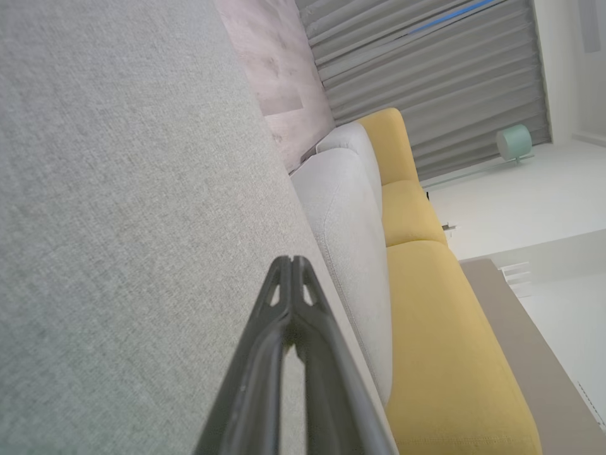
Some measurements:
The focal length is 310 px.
Q1. Say how much deeper the yellow sofa at column 434, row 328 sits than the surface at column 166, row 79.
(a) 128.6 cm
(b) 86.0 cm
(c) 192.3 cm
(d) 287.6 cm
A1. b

Q2. Depth estimate for the surface at column 83, row 125, please.
(a) 27.5 cm
(b) 57.4 cm
(c) 13.2 cm
(d) 6.3 cm
A2. c

Q3. which one closer to camera, the surface at column 522, row 202 or the surface at column 445, row 54?
(a) the surface at column 522, row 202
(b) the surface at column 445, row 54
A3. a

Q4. Say the depth of the surface at column 489, row 191.
(a) 517.2 cm
(b) 267.3 cm
A4. b

Q5. What is the direct line distance between the yellow sofa at column 434, row 328 and the surface at column 489, row 191?
(a) 128.5 cm
(b) 334.5 cm
(c) 207.3 cm
(d) 79.6 cm
A5. c

Q6. What depth would a depth sensor at the camera report for the surface at column 184, row 210?
(a) 32.7 cm
(b) 9.4 cm
(c) 5.0 cm
(d) 17.5 cm
A6. d

Q7. Please report the distance between the lens and the surface at column 132, row 87.
(a) 31.8 cm
(b) 16.7 cm
A7. b

